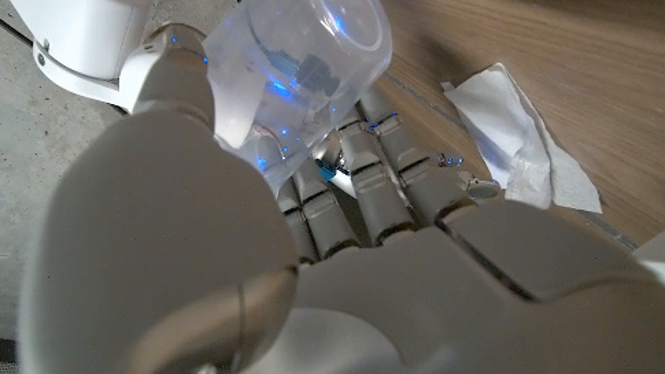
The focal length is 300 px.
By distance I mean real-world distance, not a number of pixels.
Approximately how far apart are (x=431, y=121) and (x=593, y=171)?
28.3 centimetres

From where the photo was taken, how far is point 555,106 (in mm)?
253

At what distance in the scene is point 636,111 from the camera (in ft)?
0.653

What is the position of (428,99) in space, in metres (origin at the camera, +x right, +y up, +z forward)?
(0.142, 0.123, 0.479)

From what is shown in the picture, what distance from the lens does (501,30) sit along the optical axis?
24.3 cm

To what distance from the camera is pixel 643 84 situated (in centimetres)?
18.4

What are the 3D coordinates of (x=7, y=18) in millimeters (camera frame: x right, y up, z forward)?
(-673, 321, 552)

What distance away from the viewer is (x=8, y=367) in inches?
36.76

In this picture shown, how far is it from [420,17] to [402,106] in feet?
0.989

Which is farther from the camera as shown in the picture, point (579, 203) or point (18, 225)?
point (18, 225)

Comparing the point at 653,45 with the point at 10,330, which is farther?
the point at 10,330

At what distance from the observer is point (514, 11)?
22.0 centimetres

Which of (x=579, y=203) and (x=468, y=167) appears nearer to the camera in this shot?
(x=579, y=203)

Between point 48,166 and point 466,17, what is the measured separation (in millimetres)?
987

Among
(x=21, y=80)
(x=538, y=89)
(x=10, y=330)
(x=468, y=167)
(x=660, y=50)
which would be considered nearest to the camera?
(x=660, y=50)

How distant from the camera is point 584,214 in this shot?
0.327 metres

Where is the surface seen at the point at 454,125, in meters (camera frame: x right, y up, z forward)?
(0.172, 0.082, 0.460)

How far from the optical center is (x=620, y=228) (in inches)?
11.59

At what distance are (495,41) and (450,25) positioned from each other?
2.03 inches

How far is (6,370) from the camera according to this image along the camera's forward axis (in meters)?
0.925

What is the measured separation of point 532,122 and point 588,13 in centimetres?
11.3

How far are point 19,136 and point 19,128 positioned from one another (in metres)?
0.021

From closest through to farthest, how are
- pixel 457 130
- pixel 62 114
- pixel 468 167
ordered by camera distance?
pixel 457 130
pixel 468 167
pixel 62 114
